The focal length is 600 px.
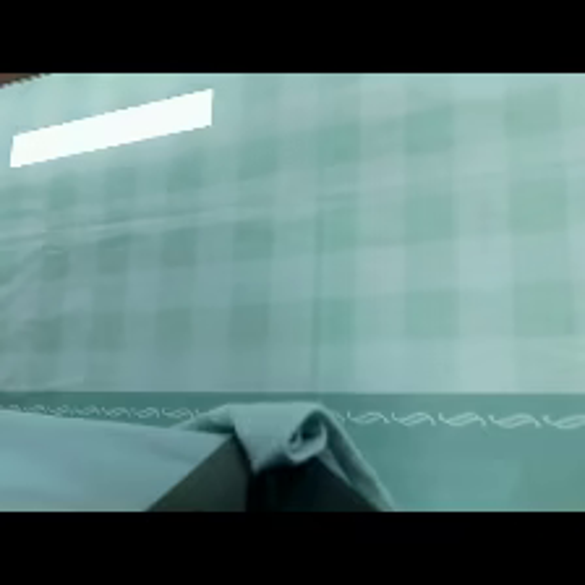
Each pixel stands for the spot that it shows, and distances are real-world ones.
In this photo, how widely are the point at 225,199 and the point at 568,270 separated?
297 mm

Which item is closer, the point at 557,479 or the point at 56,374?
the point at 557,479

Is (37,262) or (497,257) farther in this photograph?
(37,262)

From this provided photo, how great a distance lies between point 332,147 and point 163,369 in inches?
9.96

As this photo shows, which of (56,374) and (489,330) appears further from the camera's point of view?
(56,374)

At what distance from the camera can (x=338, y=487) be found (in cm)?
14.3

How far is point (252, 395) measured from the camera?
512 mm

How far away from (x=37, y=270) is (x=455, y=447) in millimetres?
465

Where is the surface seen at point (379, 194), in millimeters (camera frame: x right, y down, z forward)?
(106, -110, 502)

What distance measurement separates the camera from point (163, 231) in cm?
58.9

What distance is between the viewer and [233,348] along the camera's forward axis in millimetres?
529

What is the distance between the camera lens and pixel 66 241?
644mm

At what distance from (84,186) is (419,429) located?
43.4 cm

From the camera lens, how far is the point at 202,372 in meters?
0.538

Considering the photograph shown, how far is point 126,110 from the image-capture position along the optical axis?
2.118 ft

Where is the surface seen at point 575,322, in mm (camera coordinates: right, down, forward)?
(225, -2, 419)

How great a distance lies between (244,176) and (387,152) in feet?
0.444

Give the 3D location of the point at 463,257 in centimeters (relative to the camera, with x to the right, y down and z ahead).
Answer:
(16.1, -5.2, 46.2)

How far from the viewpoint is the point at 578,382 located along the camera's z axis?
0.412 m

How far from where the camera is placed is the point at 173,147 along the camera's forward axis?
61.0 cm

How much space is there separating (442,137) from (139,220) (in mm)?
297
